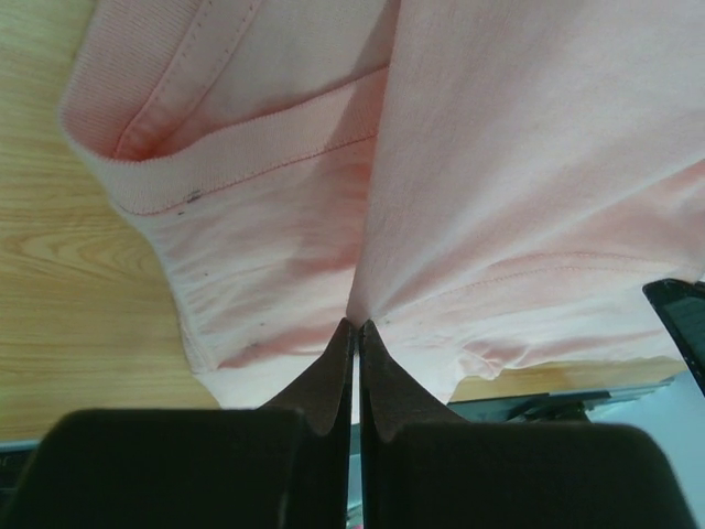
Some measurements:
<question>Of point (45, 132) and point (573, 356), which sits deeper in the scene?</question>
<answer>Point (573, 356).</answer>
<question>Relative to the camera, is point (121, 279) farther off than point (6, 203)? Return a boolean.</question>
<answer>True</answer>
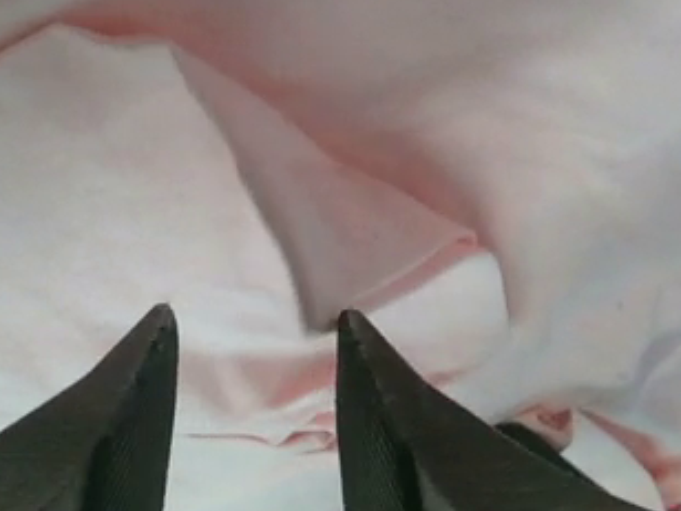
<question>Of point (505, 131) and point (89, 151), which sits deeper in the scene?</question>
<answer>Point (505, 131).</answer>
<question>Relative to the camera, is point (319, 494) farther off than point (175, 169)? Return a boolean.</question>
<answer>True</answer>
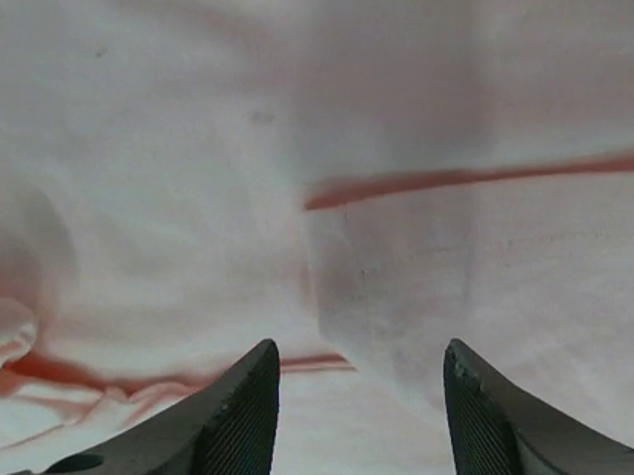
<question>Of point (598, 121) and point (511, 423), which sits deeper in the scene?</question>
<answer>Point (598, 121).</answer>
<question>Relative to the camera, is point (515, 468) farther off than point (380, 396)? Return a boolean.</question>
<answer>False</answer>
